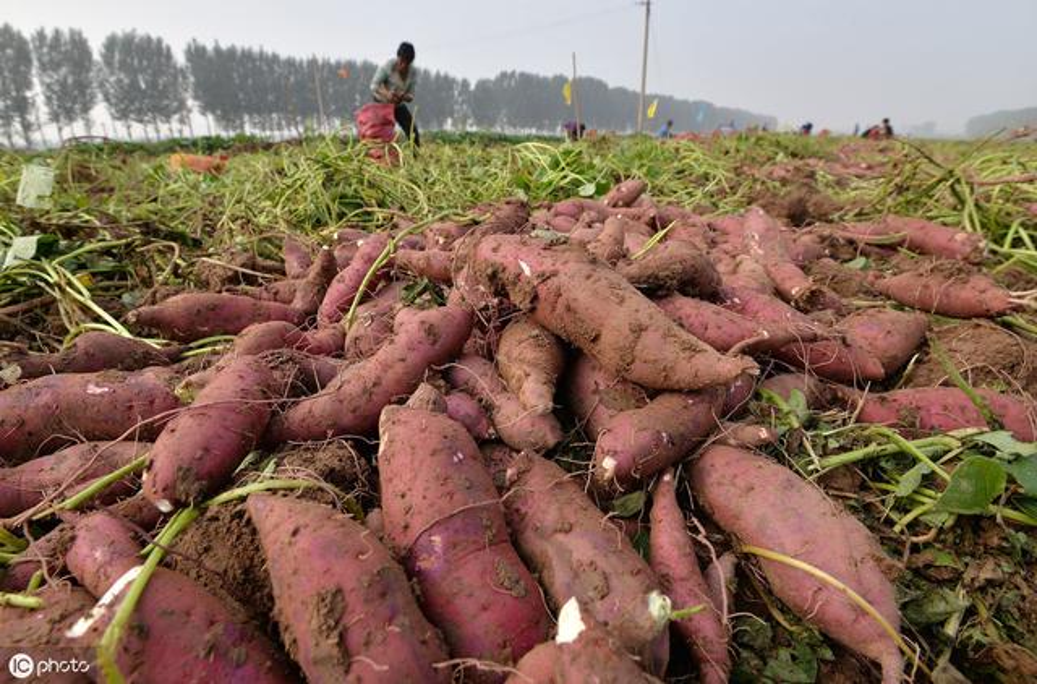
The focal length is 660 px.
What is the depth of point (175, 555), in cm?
42.1
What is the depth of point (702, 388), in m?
0.519
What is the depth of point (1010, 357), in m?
0.627
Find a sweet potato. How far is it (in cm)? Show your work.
Location: (600, 313)
Edges: (477, 245), (729, 381)
Size in the image = sqrt((729 - 477)^2 + (381 - 245)^2) = 286 px
Physical size ≈ 24.3 cm
Depth = focal length * physical size / size in the image = 660 * 24.3 / 286 = 56.1 cm
